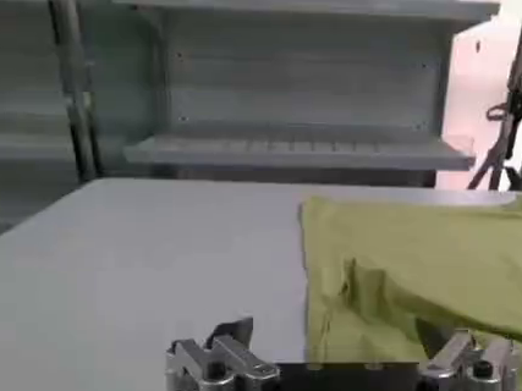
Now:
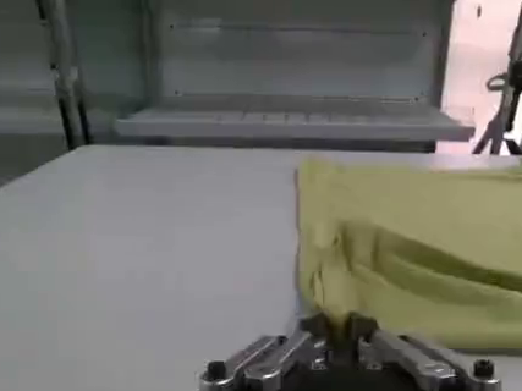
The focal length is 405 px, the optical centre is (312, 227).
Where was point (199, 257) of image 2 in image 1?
[211, 296]
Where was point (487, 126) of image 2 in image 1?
[486, 154]
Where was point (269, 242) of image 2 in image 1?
[277, 282]
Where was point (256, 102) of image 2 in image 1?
[261, 129]
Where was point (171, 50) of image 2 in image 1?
[180, 79]
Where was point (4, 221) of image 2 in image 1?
[25, 258]
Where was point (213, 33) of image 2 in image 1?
[220, 63]
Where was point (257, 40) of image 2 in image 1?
[263, 70]
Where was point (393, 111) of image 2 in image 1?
[394, 140]
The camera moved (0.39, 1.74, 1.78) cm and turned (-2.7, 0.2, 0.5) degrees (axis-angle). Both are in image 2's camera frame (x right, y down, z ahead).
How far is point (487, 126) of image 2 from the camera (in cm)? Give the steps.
Match in image 1: (486, 154)
Lens distortion: small
Without the rotation = (486, 154) rotated by (2.7, -0.2, -0.5) degrees = (485, 133)
Shift in y = 133 - 126 = 7 px, too small to triangulate
Depth ≈ 139.9 cm
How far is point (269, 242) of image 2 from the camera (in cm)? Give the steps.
Match in image 1: (277, 282)
Lens distortion: small
Without the rotation = (277, 282) rotated by (2.7, -0.2, -0.5) degrees = (276, 263)
Shift in y = 263 - 242 = 21 px
Pixels from centre = 263 - 227 = 36 px
Depth = (focal length · move down - pixels from centre · move ahead) / shift = (405 · 1.74 - 36 · 1.78) / 21 = (704.7 - 64.08) / 21 = 640.62 / 21 = 30.5 cm
